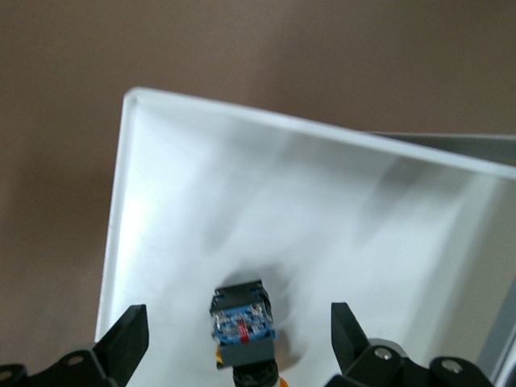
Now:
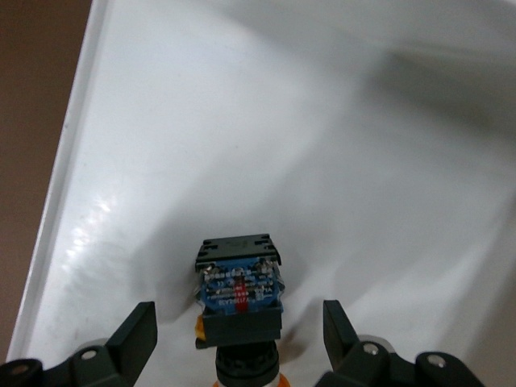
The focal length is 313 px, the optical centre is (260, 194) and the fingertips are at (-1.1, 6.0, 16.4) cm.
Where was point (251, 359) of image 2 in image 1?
[256, 373]
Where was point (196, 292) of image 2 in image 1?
[212, 332]
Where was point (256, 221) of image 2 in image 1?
[251, 270]
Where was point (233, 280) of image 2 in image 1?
[236, 322]
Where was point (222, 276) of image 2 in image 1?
[228, 320]
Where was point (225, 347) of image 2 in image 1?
[237, 367]
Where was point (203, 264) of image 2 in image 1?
[215, 312]
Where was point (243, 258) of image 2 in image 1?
[241, 306]
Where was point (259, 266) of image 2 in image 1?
[253, 310]
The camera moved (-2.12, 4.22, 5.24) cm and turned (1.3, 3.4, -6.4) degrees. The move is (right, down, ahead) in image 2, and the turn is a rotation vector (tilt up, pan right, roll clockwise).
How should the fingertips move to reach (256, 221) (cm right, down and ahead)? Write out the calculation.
In image 1: (251, 270)
Lens distortion: small
Without the rotation = (251, 270) rotated by (-1.3, -3.4, 6.4) degrees = (223, 275)
Shift in y = 275 − 221 = 54 px
Pixels from centre = 275 − 194 = 81 px
Depth = (focal length × move down − pixels from centre × move ahead) / shift = (313 × 4.22 − 81 × 5.24) / 54 = (1320.86 − 424.44) / 54 = 896.42 / 54 = 16.6 cm
Right of the camera = (x − centre x) × depth / focal length = (256 − 260) × 16.6 / 313 = -0.2 cm
Down from the camera = (y − centre y) × depth / focal length = (221 − 194) × 16.6 / 313 = 1.4 cm
Offset = (right, down, depth) − fingertips = (-0.2, 1.4, 16.6) − (-1.1, 6.0, 16.4) = (0.9, -4.6, 0.2) cm
Is that point where the fingertips would close? no
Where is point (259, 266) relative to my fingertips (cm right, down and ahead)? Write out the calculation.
In image 1: (253, 310)
Lens distortion: small
Without the rotation = (253, 310) rotated by (-1.3, -3.4, 6.4) degrees = (221, 316)
Shift in y = 316 − 266 = 50 px
Pixels from centre = 316 − 194 = 122 px
Depth = (focal length × move down − pixels from centre × move ahead) / shift = (313 × 4.22 − 122 × 5.24) / 50 = (1320.86 − 639.28) / 50 = 681.58 / 50 = 13.6 cm
Right of the camera = (x − centre x) × depth / focal length = (259 − 260) × 13.6 / 313 = 0.0 cm
Down from the camera = (y − centre y) × depth / focal length = (266 − 194) × 13.6 / 313 = 3.1 cm
Offset = (right, down, depth) − fingertips = (0.0, 3.1, 13.6) − (-1.1, 6.0, 16.4) = (1.1, -2.9, -2.8) cm
Is that point where the fingertips would close? no
